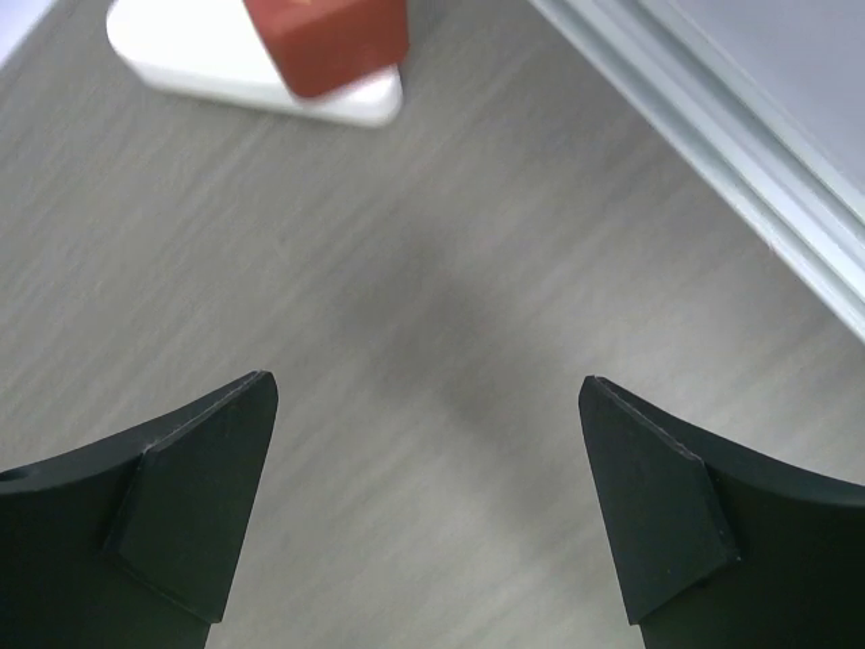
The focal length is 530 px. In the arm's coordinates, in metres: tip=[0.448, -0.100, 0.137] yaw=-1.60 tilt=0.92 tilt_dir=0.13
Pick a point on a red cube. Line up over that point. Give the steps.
Red cube: at (326, 43)
Spot straight below the gripper: (477, 367)
Error right in the image ≈ -0.047 m
Error up in the image ≈ 0.124 m
Image right, in the arm's axes = (cos(yaw), sin(yaw)) = (cos(-1.60), sin(-1.60)) = (-0.029, -1.000)
Image up, in the arm's axes = (-sin(yaw), cos(yaw)) = (1.000, -0.029)
Move = error right * image right + error up * image up = -0.047 * (-0.029, -1.000) + 0.124 * (1.000, -0.029) = (0.125, 0.043) m
Goal = tip + move = (0.448, -0.100) + (0.125, 0.043) = (0.573, -0.057) m
Distance to move = sqrt(0.125^2 + 0.043^2) = 0.132 m
Lined up before moving (within 0.02 m)? 0.132 >= 0.02, so no
